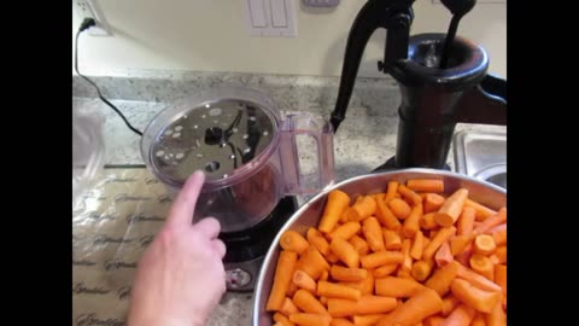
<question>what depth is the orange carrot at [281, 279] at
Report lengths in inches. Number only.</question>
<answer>29.3</answer>
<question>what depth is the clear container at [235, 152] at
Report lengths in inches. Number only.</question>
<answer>30.0</answer>
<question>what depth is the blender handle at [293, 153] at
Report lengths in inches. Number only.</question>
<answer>32.0</answer>
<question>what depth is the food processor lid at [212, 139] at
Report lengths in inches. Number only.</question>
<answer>30.3</answer>
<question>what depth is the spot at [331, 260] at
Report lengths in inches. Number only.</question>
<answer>30.5</answer>
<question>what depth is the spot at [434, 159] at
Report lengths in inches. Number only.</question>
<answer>33.1</answer>
